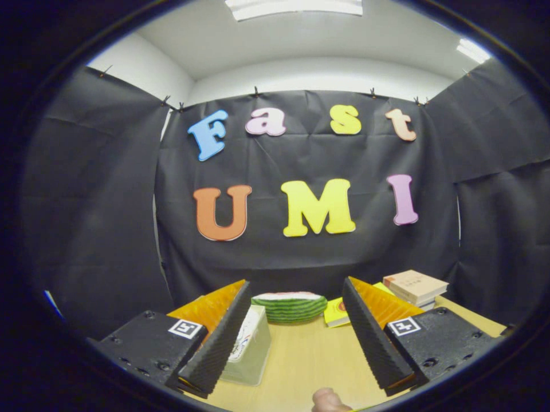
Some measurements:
- What distance separates the translucent storage box near (250, 343) from the camera? Answer in millimeters.
- 281 mm
- What distance separates the yellow booklet near (335, 312) from the camera? Answer in millimeters.
- 549 mm
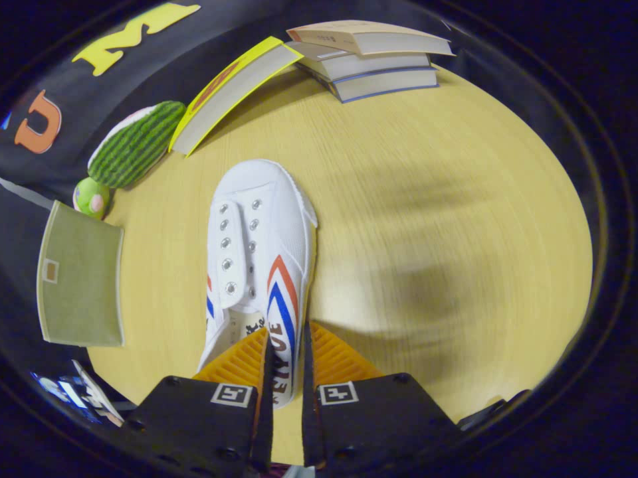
- What distance separates the striped green plush near (137, 143) from the camera? Answer in millimeters.
- 241 mm
- What distance separates pixel (346, 340) from the camera? Answer in millimeters.
- 146 mm
